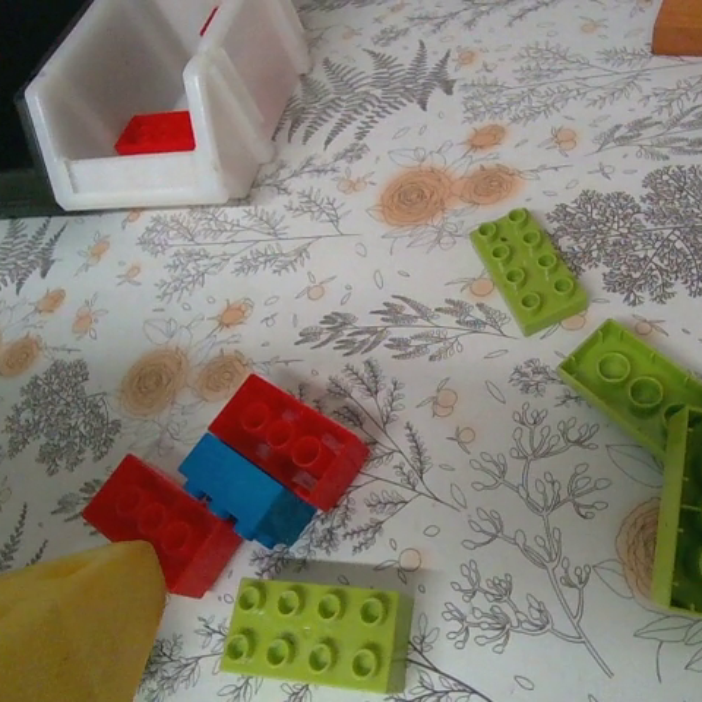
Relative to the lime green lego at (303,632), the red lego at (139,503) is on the left in the image.
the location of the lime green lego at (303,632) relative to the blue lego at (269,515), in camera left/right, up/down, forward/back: 0.02 metres right, 0.04 metres down and 0.02 metres back
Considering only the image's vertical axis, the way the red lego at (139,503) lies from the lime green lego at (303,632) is up.
